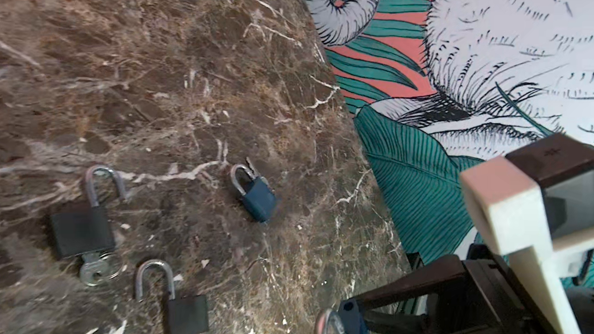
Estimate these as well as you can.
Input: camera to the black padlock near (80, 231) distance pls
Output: 19.6 cm
